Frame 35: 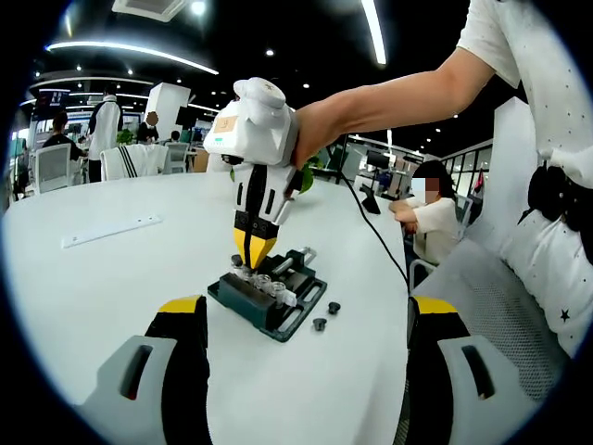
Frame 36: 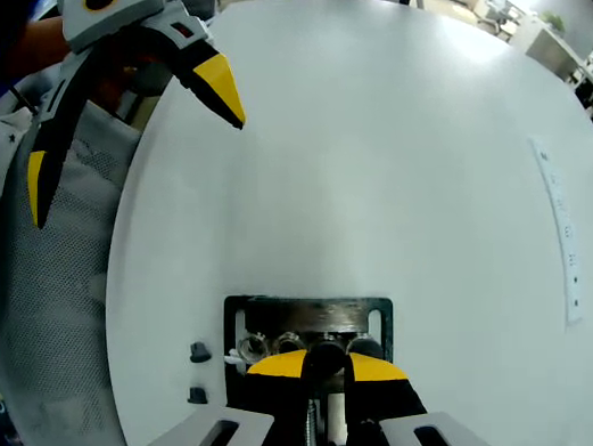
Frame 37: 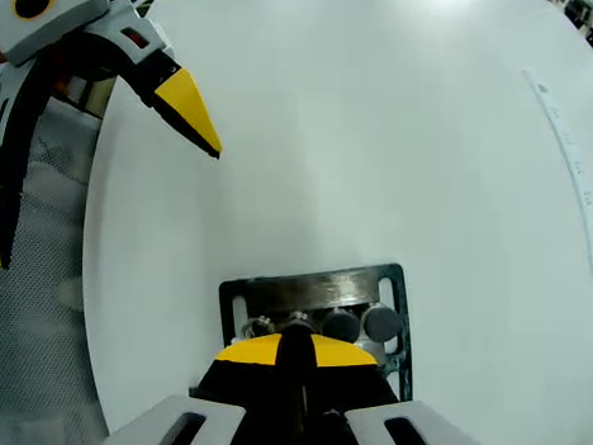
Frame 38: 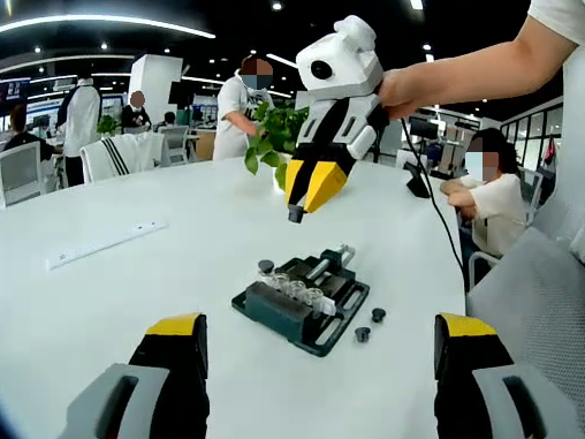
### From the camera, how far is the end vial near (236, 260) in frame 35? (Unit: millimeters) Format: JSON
{"value_mm": 242}

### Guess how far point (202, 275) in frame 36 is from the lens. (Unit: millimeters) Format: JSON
{"value_mm": 201}

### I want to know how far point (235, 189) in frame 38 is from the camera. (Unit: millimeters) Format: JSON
{"value_mm": 784}

